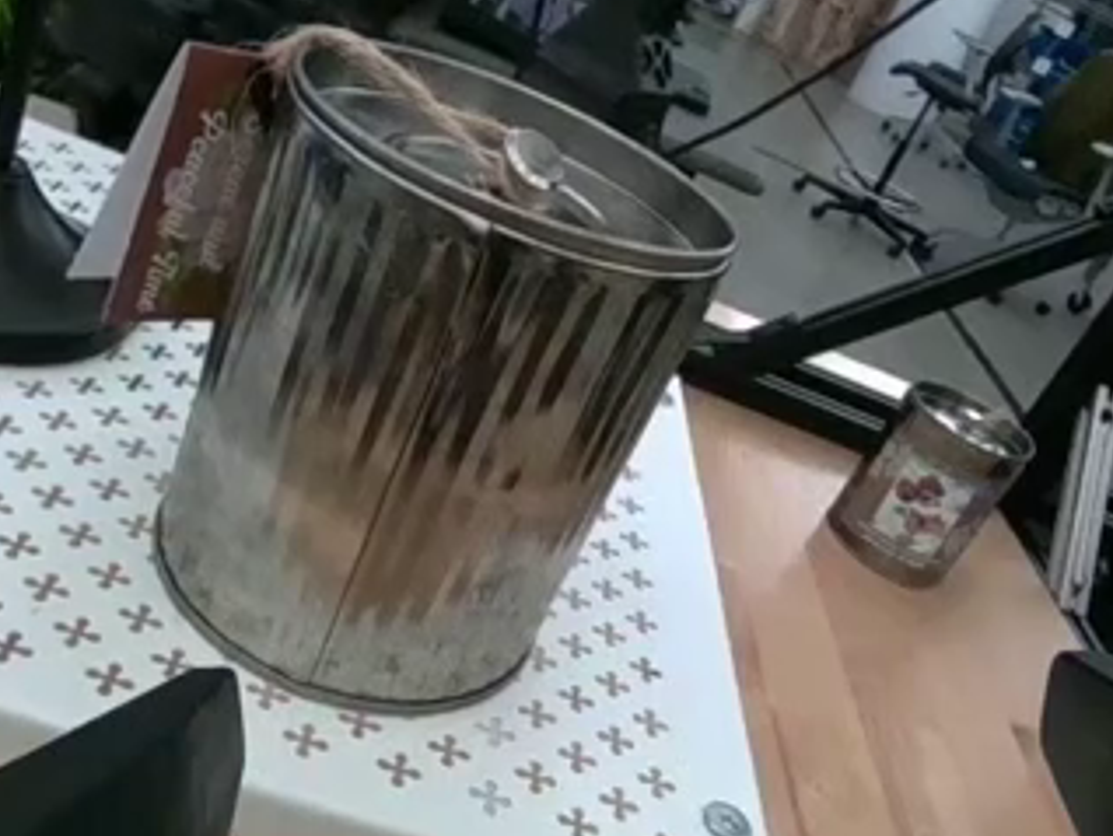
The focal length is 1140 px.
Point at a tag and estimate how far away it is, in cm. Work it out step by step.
Pixel: (166, 232)
Edge pixels: (137, 319), (227, 50)
Apparent size = sqrt((227 - 137)^2 + (319 - 50)^2) = 284 px
Real size: about 4.8 cm
Depth = focal length * real size / apparent size = 1140 * 4.8 / 284 = 19.3 cm
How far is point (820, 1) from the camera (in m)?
4.55
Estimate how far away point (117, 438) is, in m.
0.23
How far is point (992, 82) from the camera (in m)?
4.45
